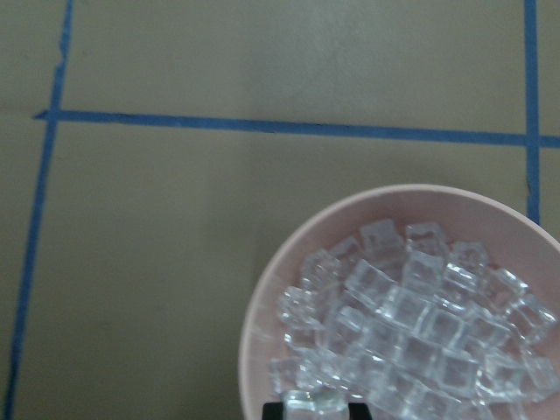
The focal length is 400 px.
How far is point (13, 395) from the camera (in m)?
0.325
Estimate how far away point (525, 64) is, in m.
0.335
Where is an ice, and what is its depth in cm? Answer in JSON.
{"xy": [302, 404], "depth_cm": 16.7}
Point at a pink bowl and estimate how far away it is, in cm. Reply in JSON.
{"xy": [520, 247], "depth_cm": 24.3}
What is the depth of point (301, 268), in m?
0.275
